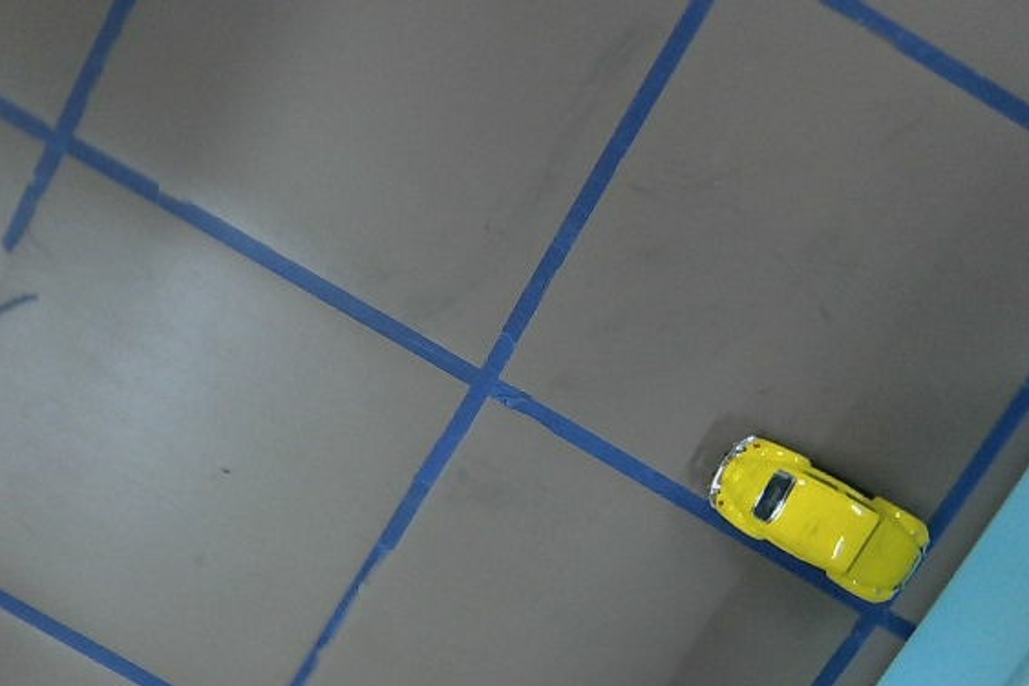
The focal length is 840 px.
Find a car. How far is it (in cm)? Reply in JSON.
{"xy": [854, 535], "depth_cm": 40.3}
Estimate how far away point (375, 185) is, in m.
0.422
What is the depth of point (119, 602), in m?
0.467
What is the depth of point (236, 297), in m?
0.435
